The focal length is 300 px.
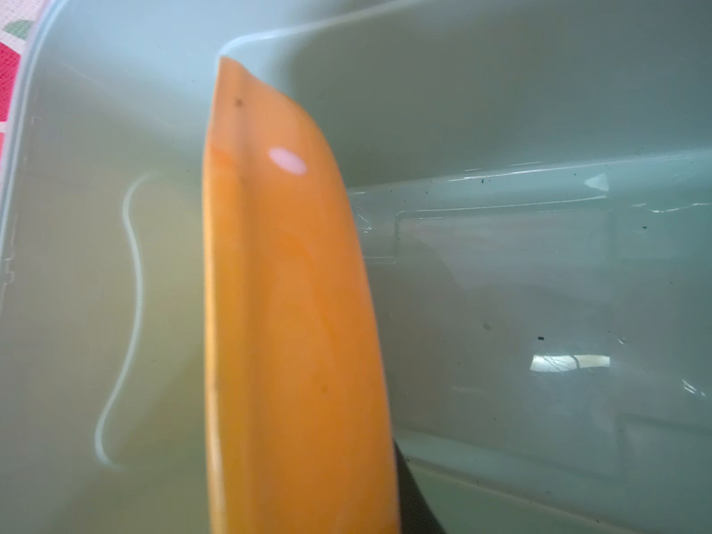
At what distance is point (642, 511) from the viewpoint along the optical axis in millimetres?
181

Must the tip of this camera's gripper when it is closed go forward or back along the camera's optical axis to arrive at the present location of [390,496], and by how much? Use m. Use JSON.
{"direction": "back", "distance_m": 0.035}

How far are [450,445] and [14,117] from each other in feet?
0.97

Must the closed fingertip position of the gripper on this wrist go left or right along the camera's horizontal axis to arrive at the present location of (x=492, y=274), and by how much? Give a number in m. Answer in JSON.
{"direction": "right", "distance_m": 0.102}

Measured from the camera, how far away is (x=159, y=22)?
8.7cm

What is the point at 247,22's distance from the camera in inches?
3.31

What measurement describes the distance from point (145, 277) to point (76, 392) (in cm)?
6.5

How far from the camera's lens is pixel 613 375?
0.19 meters

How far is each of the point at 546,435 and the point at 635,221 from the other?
0.434ft

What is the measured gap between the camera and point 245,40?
0.09 meters

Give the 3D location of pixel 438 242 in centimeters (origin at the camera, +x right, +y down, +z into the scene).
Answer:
(6.0, -1.8, 22.9)

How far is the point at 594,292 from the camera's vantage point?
7.69 inches

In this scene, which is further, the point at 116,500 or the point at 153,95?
the point at 116,500

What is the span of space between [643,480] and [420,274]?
159 mm

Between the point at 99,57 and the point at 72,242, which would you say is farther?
the point at 72,242

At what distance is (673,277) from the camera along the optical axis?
0.600 feet

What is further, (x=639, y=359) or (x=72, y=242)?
(x=639, y=359)

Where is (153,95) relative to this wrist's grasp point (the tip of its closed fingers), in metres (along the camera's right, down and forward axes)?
(-0.080, -0.117, 0.025)

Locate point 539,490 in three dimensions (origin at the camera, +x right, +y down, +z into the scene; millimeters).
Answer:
(111, 128, 198)

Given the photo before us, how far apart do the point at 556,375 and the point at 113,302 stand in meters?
0.27

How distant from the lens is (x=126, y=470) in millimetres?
165

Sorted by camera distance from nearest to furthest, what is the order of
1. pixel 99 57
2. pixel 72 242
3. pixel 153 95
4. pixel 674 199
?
pixel 99 57
pixel 153 95
pixel 72 242
pixel 674 199

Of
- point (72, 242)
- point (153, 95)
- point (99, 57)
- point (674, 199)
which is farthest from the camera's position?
point (674, 199)

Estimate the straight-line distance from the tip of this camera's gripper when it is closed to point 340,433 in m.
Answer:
0.04

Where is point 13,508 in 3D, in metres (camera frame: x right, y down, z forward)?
(-0.159, 0.104, 0.130)

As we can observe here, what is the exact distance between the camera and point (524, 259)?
20.9 centimetres

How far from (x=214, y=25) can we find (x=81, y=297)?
0.15m
